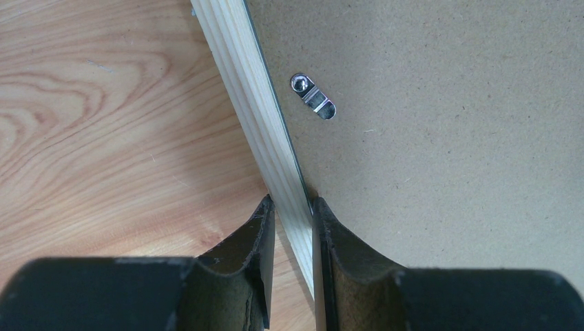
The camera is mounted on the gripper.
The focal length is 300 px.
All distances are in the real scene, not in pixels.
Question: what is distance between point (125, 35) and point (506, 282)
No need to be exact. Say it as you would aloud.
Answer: thirteen centimetres

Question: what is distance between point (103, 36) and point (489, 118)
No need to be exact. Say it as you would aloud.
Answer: eighteen centimetres

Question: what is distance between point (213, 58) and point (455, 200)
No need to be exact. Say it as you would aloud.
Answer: sixteen centimetres

